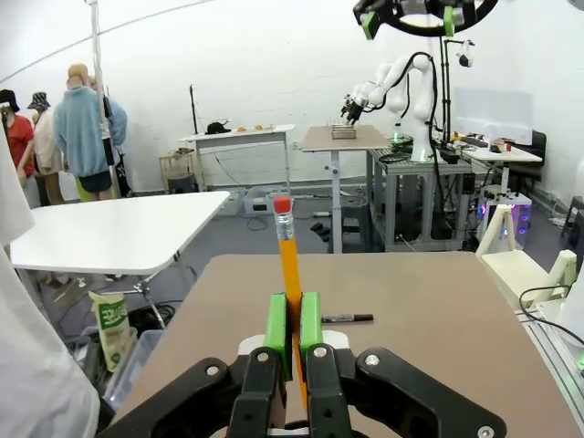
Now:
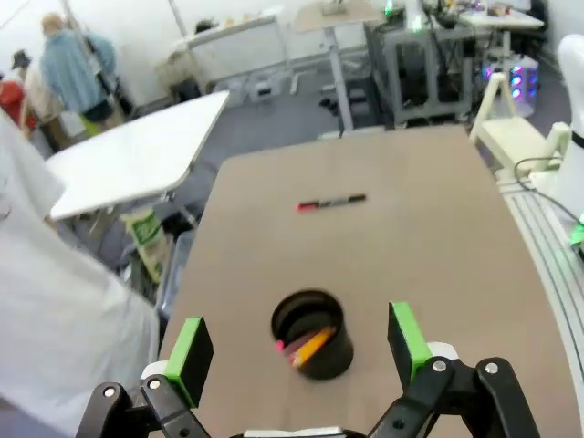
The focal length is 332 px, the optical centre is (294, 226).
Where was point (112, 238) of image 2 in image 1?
[76, 314]
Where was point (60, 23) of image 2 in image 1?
[86, 78]
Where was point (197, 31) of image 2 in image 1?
[208, 132]
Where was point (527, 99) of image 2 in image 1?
[517, 238]
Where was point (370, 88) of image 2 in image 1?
[364, 219]
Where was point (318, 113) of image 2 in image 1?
[308, 237]
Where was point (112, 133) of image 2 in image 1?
[105, 203]
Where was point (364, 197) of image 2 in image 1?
[372, 318]
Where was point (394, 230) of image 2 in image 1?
[403, 355]
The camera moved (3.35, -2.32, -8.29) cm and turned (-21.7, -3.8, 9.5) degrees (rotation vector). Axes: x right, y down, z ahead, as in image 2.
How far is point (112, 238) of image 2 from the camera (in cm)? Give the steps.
Match in image 1: (76, 314)
Lens distortion: too large to triangulate
Estimated depth ≈ 231.2 cm
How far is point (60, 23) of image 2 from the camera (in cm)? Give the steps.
Match in image 1: (86, 78)
Lens distortion: too large to triangulate
Estimated depth ≈ 162.1 cm
